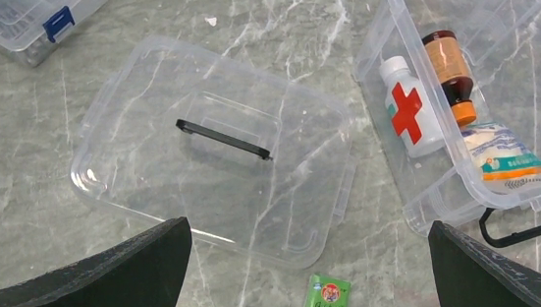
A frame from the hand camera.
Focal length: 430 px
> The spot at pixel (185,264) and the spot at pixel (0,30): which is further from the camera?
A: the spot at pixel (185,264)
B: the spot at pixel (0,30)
B
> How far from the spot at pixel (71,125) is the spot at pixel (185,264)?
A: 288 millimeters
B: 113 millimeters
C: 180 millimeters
A
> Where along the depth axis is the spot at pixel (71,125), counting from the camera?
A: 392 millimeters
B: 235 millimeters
A
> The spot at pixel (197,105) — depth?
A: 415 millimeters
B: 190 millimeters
A
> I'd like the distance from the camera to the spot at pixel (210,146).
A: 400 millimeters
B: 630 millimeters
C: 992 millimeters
A
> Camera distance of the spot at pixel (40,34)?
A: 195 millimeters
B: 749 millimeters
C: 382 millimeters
C
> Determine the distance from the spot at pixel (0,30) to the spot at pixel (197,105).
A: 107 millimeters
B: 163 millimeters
B
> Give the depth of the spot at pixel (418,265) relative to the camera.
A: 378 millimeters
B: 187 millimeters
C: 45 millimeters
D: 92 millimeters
A
